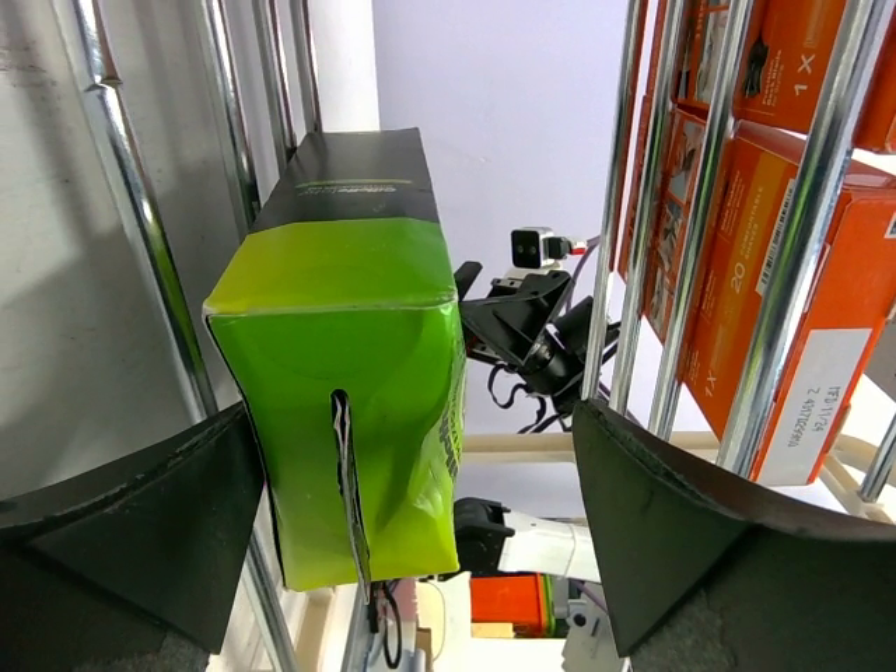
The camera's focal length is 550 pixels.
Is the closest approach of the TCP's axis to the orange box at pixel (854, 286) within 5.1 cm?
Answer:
no
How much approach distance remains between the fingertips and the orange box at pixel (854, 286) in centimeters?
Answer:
about 2.3 cm
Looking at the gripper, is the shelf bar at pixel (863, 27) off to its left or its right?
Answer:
right
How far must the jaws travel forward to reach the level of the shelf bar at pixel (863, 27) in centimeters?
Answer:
about 4.3 cm
